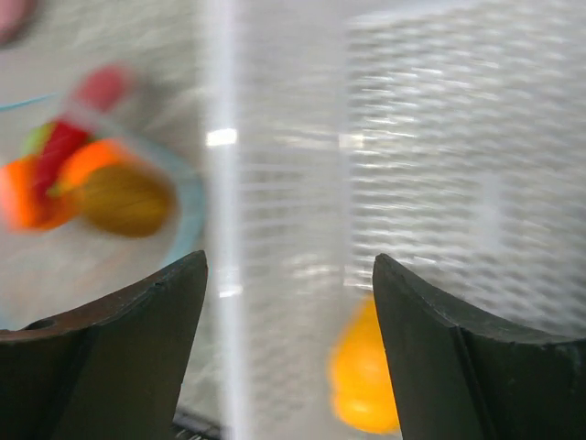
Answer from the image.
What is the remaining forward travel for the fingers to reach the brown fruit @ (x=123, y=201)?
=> About 9.6 cm.
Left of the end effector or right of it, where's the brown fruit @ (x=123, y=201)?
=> Left.
